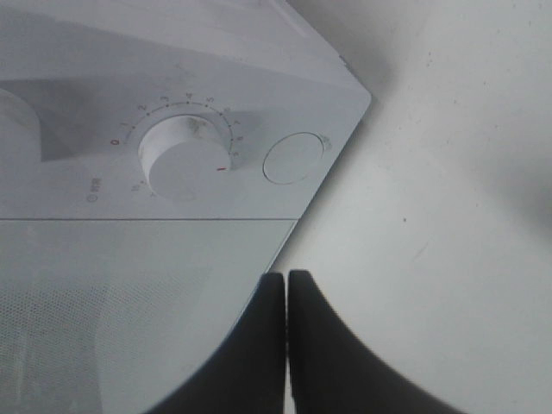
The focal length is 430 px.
<question>I need to know which of the point at 103,124 and the point at 429,206 is farther from the camera. Tell me briefly.</question>
<answer>The point at 429,206 sits farther back.</answer>
<question>what is distance between the point at 167,162 and the point at 429,206
Give it in centimetres. Tell me briefly.</question>
<answer>I'd say 12.2 cm.</answer>
<question>Can you tell how far the point at 524,61 is from the camera, in centimetres? Tell me briefly.</question>
<answer>It's about 17.7 cm away.</answer>
<question>Tell me: the point at 235,259 or the point at 167,162, which is nearer the camera? Tell me briefly.</question>
<answer>Looks like the point at 167,162.</answer>
<question>If I'm looking through this camera, how far away is the point at 417,228, in centimetres? Tell me briefly.</question>
<answer>Somewhere near 20.9 cm.</answer>
<question>From where this photo was taken, how far away is the point at 28,348, in centimetres? Tell me briefly.</question>
<answer>Its depth is about 24.9 cm.</answer>
<question>Could you work out the distance between the point at 417,228 and the point at 524,61, in centimetres? Tell me briefly.</question>
<answer>Around 8.4 cm, point to point.</answer>
